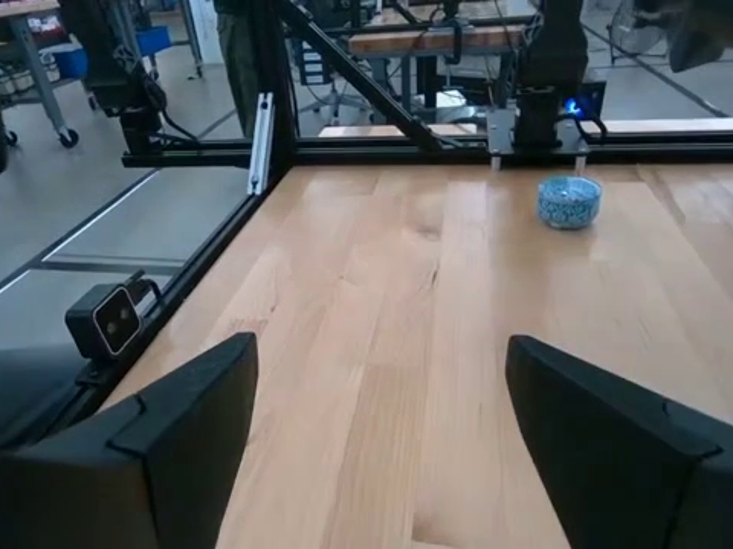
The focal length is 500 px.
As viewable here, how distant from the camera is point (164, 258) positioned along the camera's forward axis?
2193 mm

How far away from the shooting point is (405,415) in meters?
0.33

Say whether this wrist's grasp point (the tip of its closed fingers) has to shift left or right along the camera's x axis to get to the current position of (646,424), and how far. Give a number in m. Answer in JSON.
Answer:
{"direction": "right", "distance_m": 0.033}

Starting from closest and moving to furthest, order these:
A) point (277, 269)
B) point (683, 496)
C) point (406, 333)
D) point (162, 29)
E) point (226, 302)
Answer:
point (683, 496) < point (406, 333) < point (226, 302) < point (277, 269) < point (162, 29)

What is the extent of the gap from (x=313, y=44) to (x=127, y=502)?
680 mm

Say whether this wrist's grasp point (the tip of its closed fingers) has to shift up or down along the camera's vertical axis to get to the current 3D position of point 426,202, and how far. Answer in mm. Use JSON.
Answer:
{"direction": "up", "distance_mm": 106}

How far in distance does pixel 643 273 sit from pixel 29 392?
536 mm

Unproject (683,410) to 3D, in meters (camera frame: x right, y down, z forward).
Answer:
(0.045, 0.020, 0.073)

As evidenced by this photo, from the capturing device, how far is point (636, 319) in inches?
15.67

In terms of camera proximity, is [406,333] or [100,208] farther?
[100,208]

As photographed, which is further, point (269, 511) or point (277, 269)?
point (277, 269)

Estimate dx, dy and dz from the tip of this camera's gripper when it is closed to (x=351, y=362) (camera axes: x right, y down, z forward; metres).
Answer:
(-0.016, 0.048, 0.265)

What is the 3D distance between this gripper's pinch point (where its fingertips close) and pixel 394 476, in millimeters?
208

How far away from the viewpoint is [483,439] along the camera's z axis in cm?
31.0

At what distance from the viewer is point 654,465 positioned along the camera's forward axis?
66 millimetres

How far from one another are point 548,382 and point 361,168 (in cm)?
64.9

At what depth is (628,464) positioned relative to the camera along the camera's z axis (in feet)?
0.23

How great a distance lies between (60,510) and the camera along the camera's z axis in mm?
43

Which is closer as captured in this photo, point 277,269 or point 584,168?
point 277,269

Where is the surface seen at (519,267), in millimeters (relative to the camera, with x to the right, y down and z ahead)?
(143, -7, 471)

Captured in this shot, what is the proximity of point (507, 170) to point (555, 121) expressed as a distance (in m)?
0.08

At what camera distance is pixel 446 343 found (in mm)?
388

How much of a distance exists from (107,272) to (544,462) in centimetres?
234.5

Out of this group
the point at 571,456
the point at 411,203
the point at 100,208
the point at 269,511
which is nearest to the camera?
the point at 571,456

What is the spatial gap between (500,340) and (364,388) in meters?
0.11

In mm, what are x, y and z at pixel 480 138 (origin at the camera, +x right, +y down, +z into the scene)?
(164, -198, 725)

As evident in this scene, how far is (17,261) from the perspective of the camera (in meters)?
2.26
